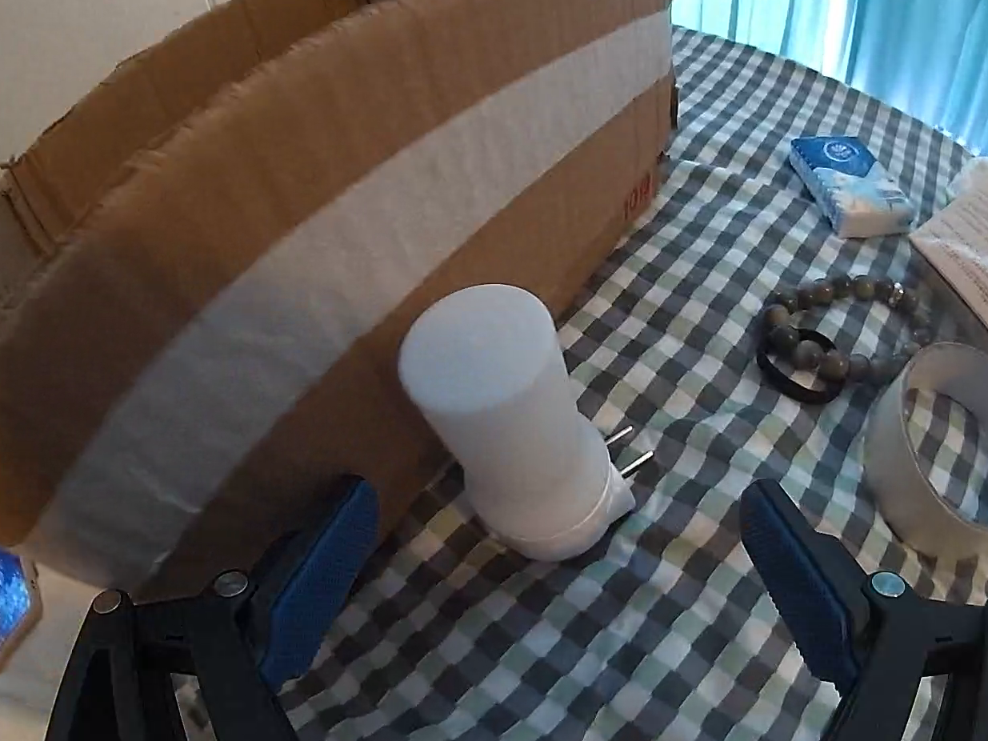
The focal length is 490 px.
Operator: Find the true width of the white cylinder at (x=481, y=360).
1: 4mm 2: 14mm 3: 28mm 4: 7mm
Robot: 3
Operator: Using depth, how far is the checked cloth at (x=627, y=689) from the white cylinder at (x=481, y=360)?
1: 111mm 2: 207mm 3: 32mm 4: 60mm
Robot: 1
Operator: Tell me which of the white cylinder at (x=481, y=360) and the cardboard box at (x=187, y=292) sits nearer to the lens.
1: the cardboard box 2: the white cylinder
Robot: 1
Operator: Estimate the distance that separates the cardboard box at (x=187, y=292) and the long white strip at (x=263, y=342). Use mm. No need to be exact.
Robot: 19mm
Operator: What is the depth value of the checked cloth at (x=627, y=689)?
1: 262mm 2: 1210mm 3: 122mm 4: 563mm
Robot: 3
